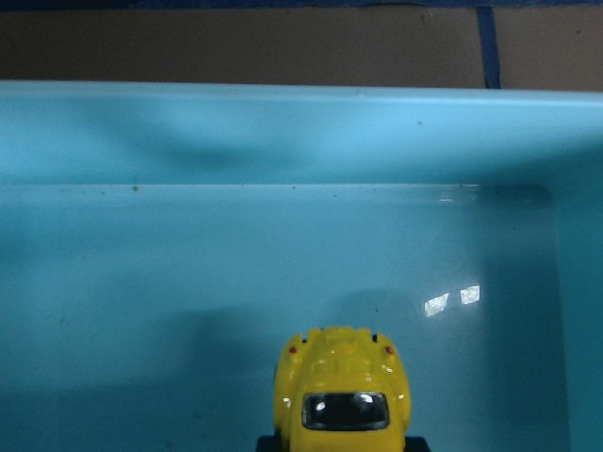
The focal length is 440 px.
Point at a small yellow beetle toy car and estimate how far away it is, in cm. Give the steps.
Position in the image: (342, 395)
Endpoints: (274, 389), (408, 389)
Size in pixels = 408 − 274 = 134 px
Physical size ≈ 4.5 cm
Distance = focal length × physical size ÷ size in pixels = 440 × 4.5 ÷ 134 = 14.8 cm
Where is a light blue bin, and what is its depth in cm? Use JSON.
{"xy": [189, 225], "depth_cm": 22.5}
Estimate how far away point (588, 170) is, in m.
0.210
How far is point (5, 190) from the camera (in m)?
0.219
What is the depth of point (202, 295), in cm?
22.1
